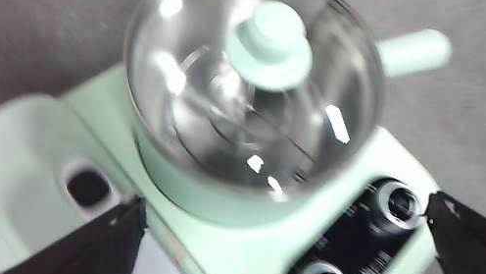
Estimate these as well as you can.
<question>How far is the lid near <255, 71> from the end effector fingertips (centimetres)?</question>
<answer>about 12.7 centimetres</answer>
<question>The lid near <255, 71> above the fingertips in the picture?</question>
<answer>yes</answer>
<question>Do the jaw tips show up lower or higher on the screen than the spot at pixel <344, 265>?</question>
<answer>higher</answer>
